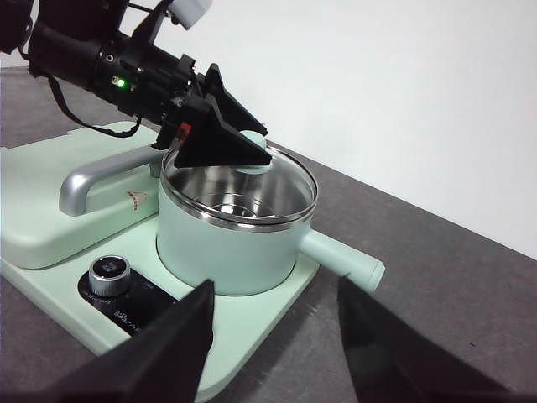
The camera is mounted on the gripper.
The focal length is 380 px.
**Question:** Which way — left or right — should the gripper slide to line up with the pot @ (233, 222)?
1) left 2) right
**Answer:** 1) left

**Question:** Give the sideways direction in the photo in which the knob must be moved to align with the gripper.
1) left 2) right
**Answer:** 2) right

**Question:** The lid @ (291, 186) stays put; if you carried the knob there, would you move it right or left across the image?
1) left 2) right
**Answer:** 2) right

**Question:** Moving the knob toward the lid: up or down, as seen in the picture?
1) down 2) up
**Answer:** 2) up

